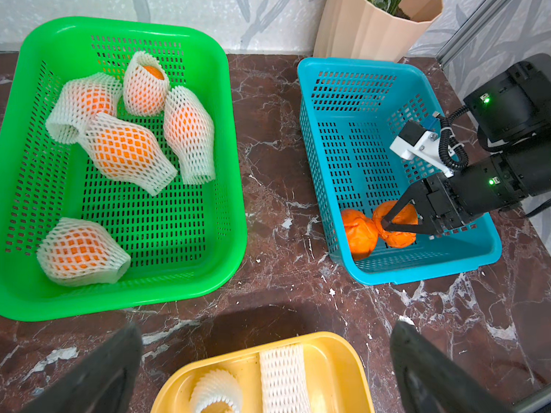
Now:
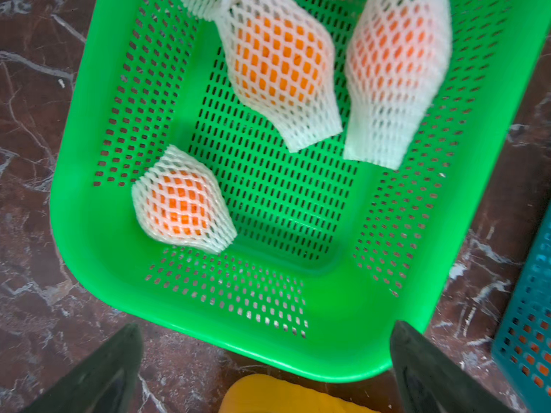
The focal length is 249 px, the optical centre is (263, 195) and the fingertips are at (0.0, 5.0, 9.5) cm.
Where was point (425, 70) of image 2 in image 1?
[200, 126]
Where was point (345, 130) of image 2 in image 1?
[179, 170]
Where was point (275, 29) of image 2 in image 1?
[113, 132]
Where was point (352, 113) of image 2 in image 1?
[180, 162]
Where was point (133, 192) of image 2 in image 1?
[38, 257]
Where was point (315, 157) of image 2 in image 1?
[173, 195]
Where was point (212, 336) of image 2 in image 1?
[122, 302]
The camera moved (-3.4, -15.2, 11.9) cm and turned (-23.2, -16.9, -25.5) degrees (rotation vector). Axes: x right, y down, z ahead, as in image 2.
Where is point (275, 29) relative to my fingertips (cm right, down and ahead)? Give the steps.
Same point in image 1: (113, 132)
Lens distortion: small
Corrected for the turn = (113, 132) rotated by (23.2, 16.9, 25.5) degrees = (243, -32)
Shift in y = -32 − 29 = -61 px
Pixels from centre = -32 − 195 = -227 px
Depth = (focal length × move down − pixels from centre × move ahead) / shift = (249 × (-15.2) − (-227) × 11.9) / (-61) = (-3784.8 − (-2701.3)) / (-61) = -1083.5 / (-61) = 17.8 cm
Right of the camera ≈ 0.8 cm
Down from the camera ≈ -11.2 cm
Offset = (right, down, depth) − fingertips = (0.8, -11.2, 17.8) − (0.0, 5.0, 9.5) = (0.8, -16.2, 8.3) cm
If I closed now, would that point be between the fingertips? no
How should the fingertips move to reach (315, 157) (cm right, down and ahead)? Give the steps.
Same point in image 1: (173, 195)
Lens distortion: small
Corrected for the turn = (173, 195) rotated by (23.2, 16.9, 25.5) degrees = (276, 68)
Shift in y = 68 − 157 = -89 px
Pixels from centre = 68 − 195 = -127 px
Depth = (focal length × move down − pixels from centre × move ahead) / shift = (249 × (-15.2) − (-127) × 11.9) / (-89) = (-3784.8 − (-1511.3)) / (-89) = -2273.5 / (-89) = 25.5 cm
Right of the camera ≈ 5.3 cm
Down from the camera ≈ -3.7 cm
Offset = (right, down, depth) − fingertips = (5.3, -3.7, 25.5) − (0.0, 5.0, 9.5) = (5.3, -8.7, 16.0) cm
If I closed now, would that point be between the fingertips? no
